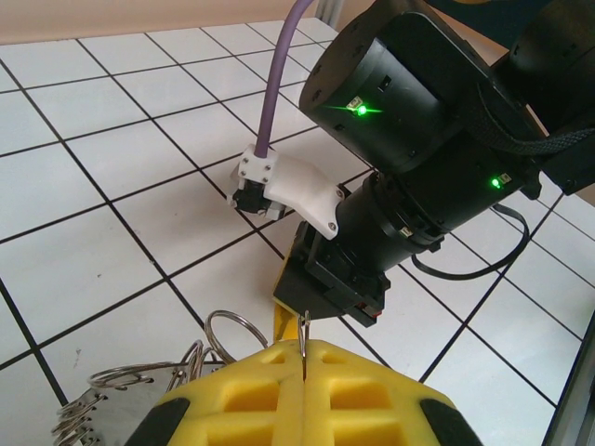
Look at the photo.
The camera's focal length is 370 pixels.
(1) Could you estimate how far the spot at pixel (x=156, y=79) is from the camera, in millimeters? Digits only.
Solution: 492
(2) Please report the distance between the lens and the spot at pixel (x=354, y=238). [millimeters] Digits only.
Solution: 226
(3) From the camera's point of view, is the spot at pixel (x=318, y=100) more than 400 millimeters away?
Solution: no
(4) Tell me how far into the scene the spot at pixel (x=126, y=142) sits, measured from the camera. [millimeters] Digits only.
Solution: 400
